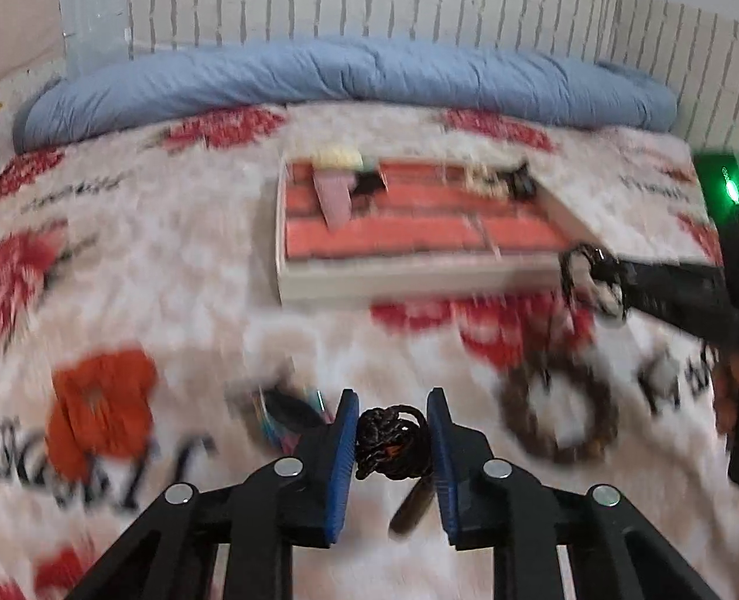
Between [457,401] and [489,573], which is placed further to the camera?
[457,401]

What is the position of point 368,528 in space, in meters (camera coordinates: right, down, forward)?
(-0.002, 0.118, 0.161)

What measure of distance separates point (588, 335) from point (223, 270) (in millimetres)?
321

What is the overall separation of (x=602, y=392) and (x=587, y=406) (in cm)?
1.5

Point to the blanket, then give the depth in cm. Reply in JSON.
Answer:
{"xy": [158, 267], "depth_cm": 29.4}

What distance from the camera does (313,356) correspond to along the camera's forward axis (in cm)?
24.2

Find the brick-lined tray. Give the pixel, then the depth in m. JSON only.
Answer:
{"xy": [421, 232], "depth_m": 0.357}

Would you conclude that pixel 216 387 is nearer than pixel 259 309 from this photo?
Yes

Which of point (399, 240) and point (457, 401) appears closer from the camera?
point (457, 401)

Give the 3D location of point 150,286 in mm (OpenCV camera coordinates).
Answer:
(-192, -13, 275)

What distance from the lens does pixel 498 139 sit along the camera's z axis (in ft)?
2.06

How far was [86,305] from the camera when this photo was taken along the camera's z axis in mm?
252

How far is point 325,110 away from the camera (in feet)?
2.24

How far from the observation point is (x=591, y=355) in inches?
10.12

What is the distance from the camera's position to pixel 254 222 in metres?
0.35

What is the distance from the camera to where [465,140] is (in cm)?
58.8

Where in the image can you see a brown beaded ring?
(559, 413)

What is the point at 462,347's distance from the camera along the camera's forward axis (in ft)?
0.84

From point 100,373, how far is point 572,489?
0.30 metres

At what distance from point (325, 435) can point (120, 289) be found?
28.2cm
